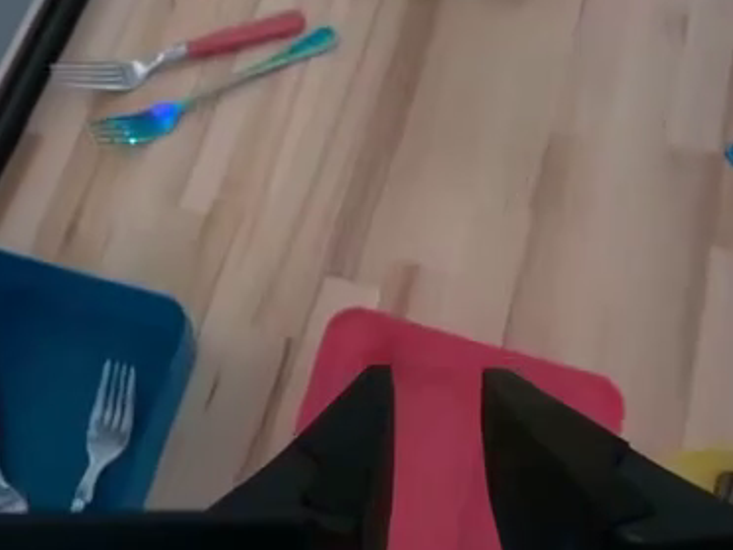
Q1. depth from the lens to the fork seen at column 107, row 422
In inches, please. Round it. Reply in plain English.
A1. Maybe 16 inches.

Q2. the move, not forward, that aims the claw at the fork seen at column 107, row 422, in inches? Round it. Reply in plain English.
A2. Roughly 8 inches left and 7 inches down.

